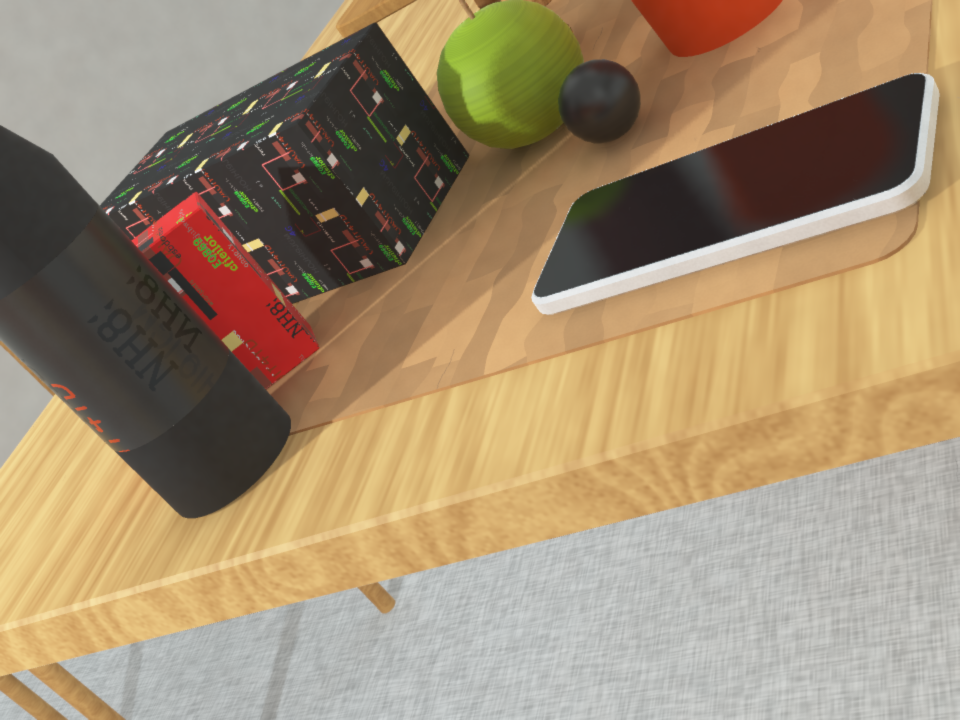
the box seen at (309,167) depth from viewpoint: 520 millimeters
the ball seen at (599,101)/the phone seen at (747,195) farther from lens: the ball
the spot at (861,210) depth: 356 millimeters
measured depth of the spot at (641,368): 373 millimeters
